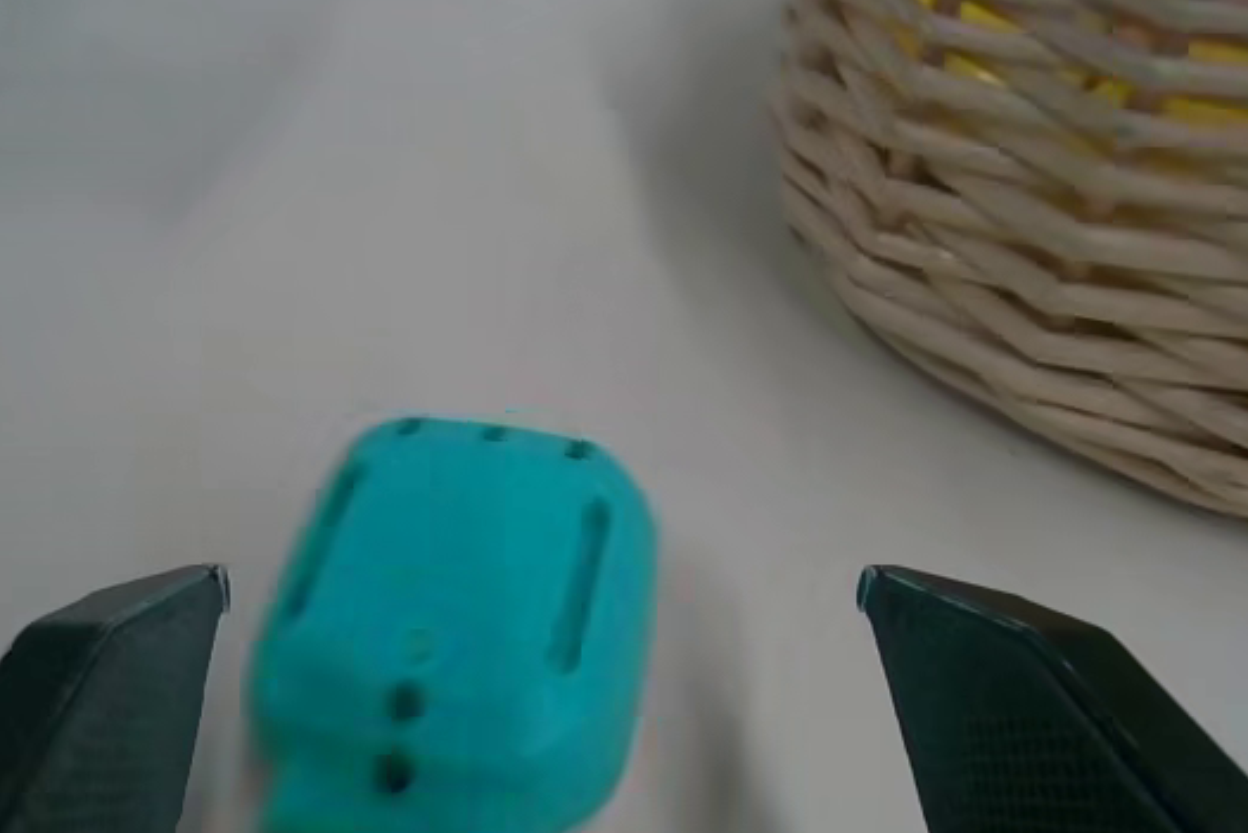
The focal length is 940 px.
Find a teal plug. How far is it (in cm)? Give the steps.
Location: (459, 649)
Edges: (251, 707), (633, 732)
Apparent span = √((633 - 251)² + (732 - 707)²) = 383 px
Real span ≈ 4.7 cm
Distance from the camera = focal length · real span / apparent span = 940 · 4.7 / 383 = 11.5 cm
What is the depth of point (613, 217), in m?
0.219
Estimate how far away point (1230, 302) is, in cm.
13.9
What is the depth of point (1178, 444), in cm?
15.3
